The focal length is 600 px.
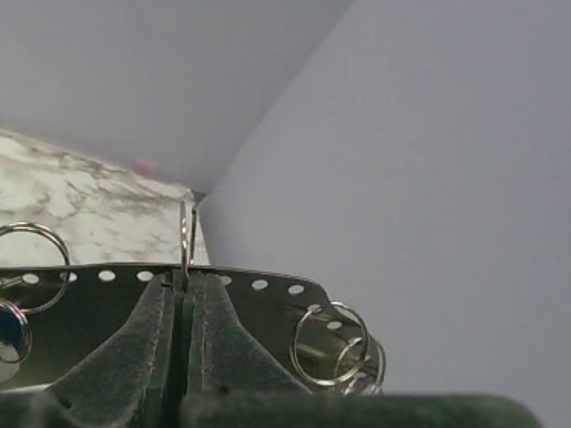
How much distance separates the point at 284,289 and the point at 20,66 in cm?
60.0

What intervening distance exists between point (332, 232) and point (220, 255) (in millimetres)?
205

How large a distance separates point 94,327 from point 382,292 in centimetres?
43.3

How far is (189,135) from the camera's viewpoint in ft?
2.57

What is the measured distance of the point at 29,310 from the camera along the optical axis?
0.17m

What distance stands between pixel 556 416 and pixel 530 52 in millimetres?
281

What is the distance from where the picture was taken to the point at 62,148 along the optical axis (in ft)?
2.40

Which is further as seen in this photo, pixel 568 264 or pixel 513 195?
pixel 513 195

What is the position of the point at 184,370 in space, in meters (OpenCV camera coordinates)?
(-0.014, 0.022, 0.085)

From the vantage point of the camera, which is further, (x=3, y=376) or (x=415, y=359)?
(x=415, y=359)

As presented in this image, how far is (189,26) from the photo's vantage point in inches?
26.49

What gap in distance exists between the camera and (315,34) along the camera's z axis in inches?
28.59

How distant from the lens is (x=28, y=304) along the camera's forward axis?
0.539 feet

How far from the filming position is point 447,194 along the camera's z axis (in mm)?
543

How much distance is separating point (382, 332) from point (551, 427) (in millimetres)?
165

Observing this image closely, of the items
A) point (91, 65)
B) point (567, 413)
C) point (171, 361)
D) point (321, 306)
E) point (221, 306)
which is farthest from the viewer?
point (91, 65)

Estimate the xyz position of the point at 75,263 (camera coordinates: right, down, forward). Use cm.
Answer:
(-22.2, 5.2, 61.8)

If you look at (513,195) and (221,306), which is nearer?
(221,306)

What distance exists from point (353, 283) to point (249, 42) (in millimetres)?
311

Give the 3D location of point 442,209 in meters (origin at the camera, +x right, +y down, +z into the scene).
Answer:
(0.135, -0.004, 0.542)

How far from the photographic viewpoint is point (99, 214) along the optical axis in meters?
0.69

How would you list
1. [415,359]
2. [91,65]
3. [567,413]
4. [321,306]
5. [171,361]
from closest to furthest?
[171,361] → [321,306] → [567,413] → [415,359] → [91,65]

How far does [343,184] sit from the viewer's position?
2.131ft
